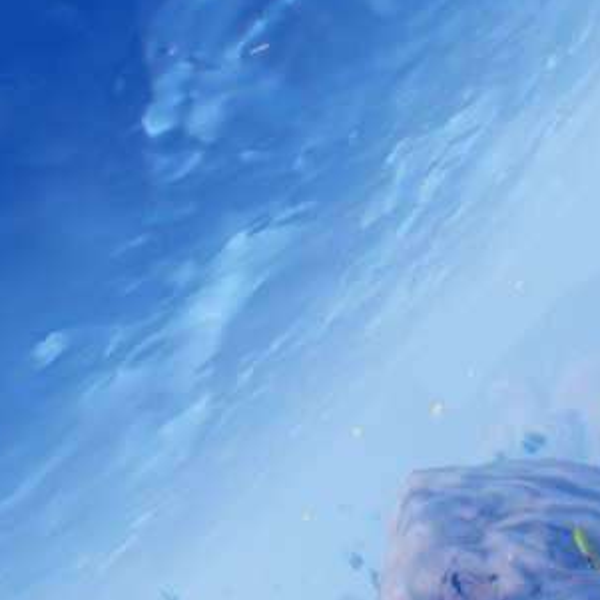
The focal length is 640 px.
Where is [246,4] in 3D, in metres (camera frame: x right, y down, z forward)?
(-0.90, -5.00, 10.28)

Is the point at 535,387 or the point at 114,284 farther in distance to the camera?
the point at 535,387

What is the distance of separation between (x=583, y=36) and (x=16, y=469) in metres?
25.6

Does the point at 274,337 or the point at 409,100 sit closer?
the point at 409,100

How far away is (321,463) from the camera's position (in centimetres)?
6649

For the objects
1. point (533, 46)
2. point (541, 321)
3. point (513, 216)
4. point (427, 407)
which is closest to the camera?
point (533, 46)

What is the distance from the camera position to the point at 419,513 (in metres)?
9.16

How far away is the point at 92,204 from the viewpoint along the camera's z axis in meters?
11.7

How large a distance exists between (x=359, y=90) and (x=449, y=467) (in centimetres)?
911

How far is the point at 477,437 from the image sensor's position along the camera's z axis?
45.1m

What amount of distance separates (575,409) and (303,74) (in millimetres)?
21669

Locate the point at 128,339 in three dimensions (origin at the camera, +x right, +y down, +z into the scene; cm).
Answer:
(-416, 85, 1669)

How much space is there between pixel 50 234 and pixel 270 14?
544 cm

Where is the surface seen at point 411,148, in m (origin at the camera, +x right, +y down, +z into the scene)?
(3.76, -5.10, 20.52)

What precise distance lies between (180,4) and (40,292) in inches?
242

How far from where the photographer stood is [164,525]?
35.0 m

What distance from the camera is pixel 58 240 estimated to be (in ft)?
38.8

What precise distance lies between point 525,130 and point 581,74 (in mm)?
4178

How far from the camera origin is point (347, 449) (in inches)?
2973

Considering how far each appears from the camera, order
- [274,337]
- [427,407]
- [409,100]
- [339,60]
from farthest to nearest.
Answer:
[427,407], [274,337], [409,100], [339,60]

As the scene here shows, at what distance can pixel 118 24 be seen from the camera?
894 cm

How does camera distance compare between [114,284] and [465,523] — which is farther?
[114,284]

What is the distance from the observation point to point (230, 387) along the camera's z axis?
84.6 feet
